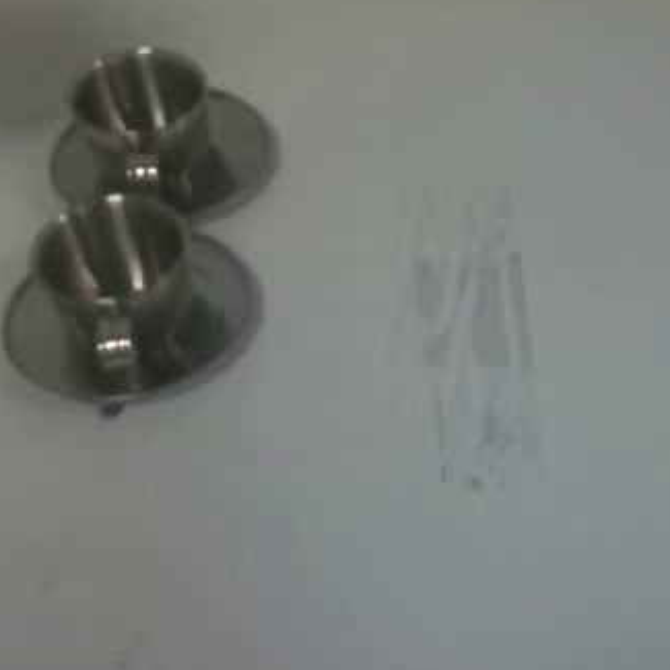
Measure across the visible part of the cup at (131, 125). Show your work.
Real span ≈ 5.0 cm
Endpoints: (82, 127), (209, 122)
Apparent span = √((209 − 82)² + (127 − 122)²) = 127 px
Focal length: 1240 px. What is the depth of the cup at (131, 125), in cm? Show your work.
Depth = focal length × real span ÷ apparent span = 1240 × 5.0 ÷ 127 = 48.8 cm
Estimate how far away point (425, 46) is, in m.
0.618
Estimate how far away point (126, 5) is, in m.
0.637
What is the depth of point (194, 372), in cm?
46.9
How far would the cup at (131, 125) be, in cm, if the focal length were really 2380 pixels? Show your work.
Depth = focal length × real span ÷ apparent span = 2380 × 5.0 ÷ 127 = 93.7 cm
